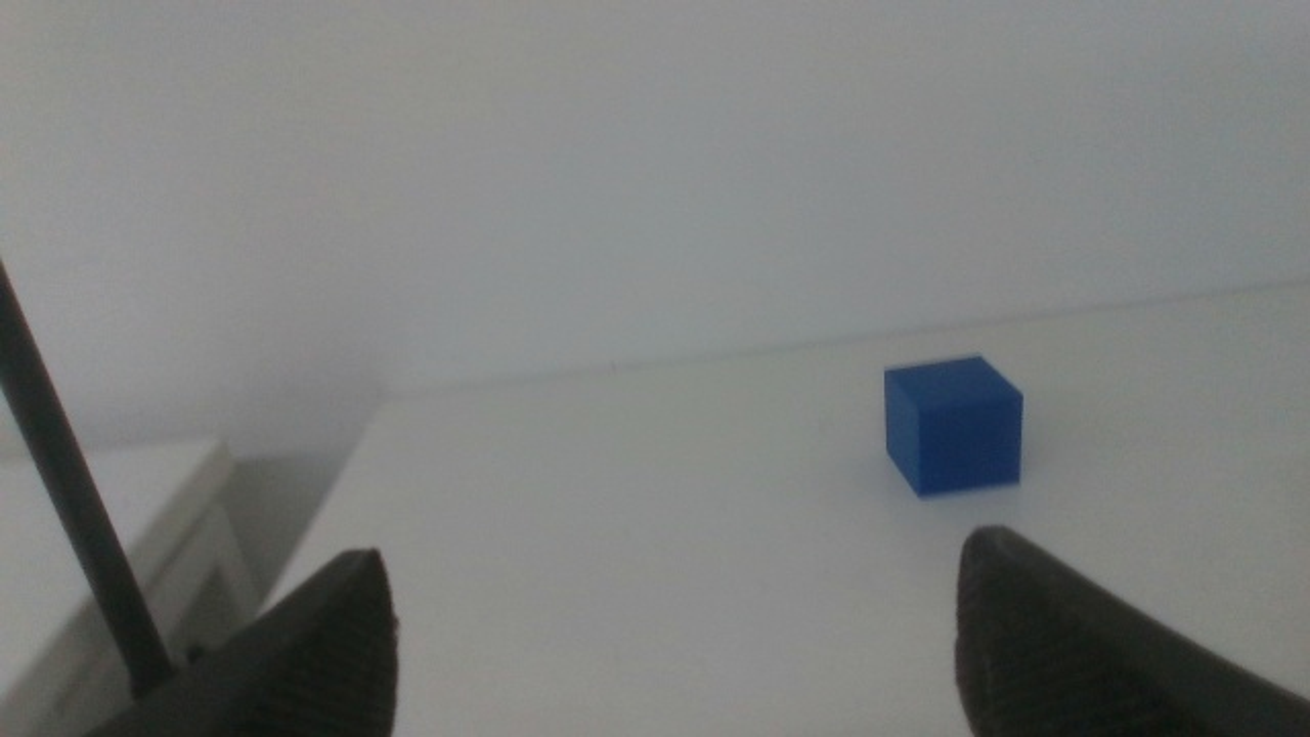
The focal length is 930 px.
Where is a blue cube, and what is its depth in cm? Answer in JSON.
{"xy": [952, 400], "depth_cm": 42.6}
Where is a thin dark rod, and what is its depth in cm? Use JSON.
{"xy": [29, 389], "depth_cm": 36.3}
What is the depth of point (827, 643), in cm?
36.2
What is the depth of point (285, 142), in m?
0.563
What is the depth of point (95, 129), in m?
0.556
